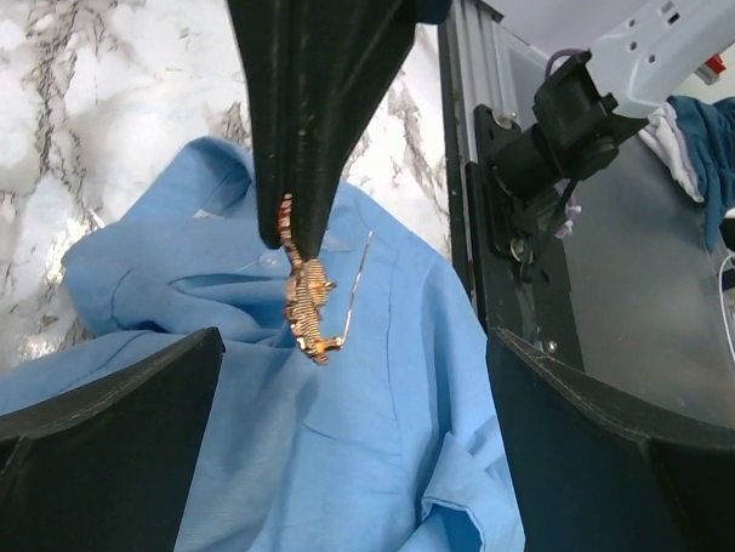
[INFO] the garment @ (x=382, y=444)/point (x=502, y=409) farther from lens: The garment @ (x=382, y=444)
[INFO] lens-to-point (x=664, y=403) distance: 20 inches
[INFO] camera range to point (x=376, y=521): 11 inches
